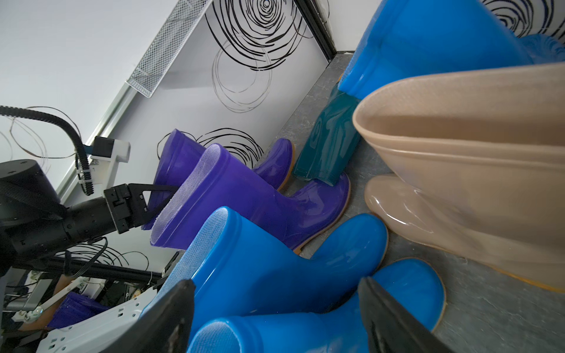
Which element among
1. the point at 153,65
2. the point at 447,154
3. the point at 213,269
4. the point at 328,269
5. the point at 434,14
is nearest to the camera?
the point at 447,154

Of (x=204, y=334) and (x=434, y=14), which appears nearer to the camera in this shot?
(x=204, y=334)

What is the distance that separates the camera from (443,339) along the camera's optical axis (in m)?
0.25

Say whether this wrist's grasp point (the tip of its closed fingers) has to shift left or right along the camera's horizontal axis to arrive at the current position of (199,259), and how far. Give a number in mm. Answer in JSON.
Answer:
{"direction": "left", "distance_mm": 69}

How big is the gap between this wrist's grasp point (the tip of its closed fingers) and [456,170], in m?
0.12

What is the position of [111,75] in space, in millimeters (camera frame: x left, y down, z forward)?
(397, -224, 473)

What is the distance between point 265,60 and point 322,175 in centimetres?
42.8

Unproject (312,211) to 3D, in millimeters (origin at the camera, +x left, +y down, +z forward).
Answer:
(-71, 66, 394)

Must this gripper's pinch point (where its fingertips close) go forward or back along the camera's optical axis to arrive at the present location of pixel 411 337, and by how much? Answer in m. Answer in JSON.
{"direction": "back", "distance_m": 0.035}

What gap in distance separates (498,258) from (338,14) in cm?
65.2

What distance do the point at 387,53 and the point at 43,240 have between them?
0.49m

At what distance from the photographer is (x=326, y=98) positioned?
58.8 centimetres

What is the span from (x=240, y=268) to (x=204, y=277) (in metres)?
0.03

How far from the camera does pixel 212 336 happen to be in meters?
0.13

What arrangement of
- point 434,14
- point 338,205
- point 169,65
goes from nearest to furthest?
point 434,14, point 338,205, point 169,65

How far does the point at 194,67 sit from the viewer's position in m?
0.55

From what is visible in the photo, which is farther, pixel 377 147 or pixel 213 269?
pixel 213 269

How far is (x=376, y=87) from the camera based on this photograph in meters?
0.20

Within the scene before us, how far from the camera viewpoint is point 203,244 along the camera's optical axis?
0.18m

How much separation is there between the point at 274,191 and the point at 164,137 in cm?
43.0

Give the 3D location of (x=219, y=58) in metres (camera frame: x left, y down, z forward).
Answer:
(0.166, -0.315, 0.570)

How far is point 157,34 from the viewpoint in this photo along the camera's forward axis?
46.5 cm

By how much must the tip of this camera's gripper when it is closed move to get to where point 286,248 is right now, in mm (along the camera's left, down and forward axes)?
(-12, 36, 155)

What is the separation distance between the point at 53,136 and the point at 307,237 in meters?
0.64

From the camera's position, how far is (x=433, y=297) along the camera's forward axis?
0.792ft

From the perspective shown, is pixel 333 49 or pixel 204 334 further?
pixel 333 49

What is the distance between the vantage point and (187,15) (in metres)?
0.47
